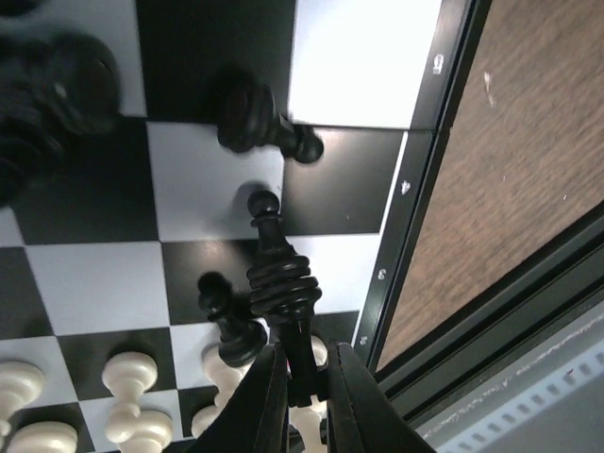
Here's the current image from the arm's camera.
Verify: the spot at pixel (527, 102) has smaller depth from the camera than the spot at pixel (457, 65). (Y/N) N
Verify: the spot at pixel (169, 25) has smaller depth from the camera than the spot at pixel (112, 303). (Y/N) Y
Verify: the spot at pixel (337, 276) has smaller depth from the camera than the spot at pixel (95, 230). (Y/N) N
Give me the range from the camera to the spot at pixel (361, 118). 9.3 centimeters
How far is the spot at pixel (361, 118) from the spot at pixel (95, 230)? 7.3 centimeters
